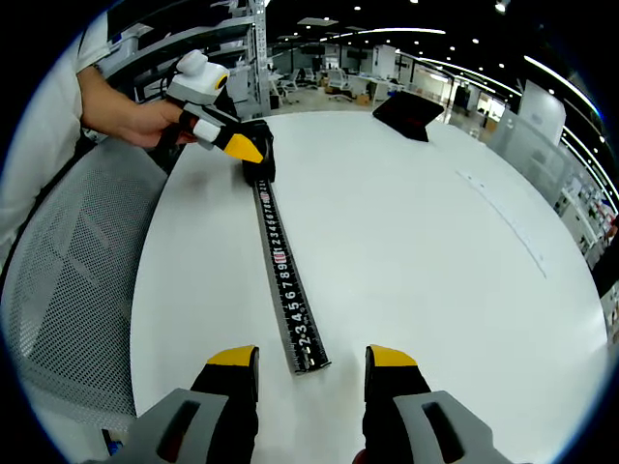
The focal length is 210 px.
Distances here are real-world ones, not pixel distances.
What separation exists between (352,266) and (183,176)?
1.103 feet

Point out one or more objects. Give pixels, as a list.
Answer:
- grey mesh chair (68,290)

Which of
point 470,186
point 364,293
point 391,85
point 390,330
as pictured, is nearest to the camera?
point 390,330

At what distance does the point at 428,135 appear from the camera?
44.9 centimetres

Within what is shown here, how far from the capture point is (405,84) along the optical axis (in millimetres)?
3720

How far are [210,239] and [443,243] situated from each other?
0.890 ft

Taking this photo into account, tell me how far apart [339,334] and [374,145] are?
359mm

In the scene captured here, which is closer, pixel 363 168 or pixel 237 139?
pixel 237 139

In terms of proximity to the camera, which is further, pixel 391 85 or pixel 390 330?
pixel 391 85

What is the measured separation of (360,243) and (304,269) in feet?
0.214

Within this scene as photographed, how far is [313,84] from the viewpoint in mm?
4184

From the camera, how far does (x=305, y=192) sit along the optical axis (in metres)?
0.260

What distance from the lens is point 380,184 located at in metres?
0.276

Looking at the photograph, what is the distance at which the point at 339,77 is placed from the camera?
140.57 inches

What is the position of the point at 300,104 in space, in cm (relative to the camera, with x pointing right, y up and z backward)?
(-23.0, 261.2, -316.3)

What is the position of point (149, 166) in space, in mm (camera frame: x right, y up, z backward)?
(-322, 155, -287)

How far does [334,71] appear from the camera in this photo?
141.25 inches

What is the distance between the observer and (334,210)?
239 mm
